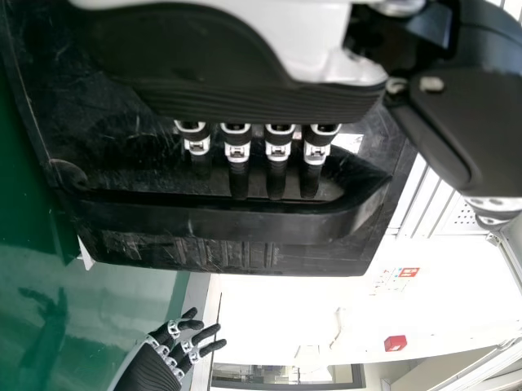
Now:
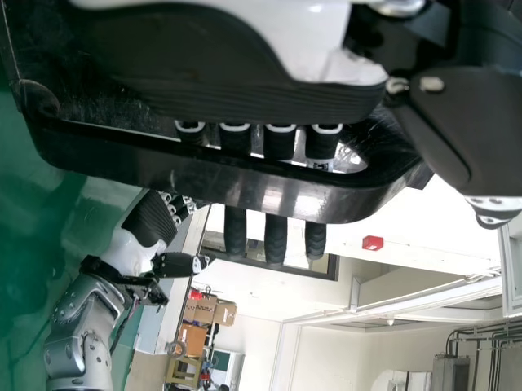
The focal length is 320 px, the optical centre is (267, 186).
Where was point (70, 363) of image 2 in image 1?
out of view
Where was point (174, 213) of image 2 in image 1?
[176, 366]
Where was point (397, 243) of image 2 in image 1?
[421, 336]
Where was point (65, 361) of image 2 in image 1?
out of view
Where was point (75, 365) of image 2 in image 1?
out of view
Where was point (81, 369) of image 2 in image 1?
out of view
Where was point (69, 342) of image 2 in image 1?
out of view
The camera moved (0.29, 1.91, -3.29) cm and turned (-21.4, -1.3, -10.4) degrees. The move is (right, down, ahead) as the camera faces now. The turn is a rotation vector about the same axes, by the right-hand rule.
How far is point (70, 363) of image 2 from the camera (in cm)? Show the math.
Same point in image 1: out of view, so can't triangulate
Depth ≈ 20.1 cm
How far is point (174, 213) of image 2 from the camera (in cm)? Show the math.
Same point in image 1: (176, 366)
Lens distortion: too large to triangulate
Depth ≈ 36.1 cm
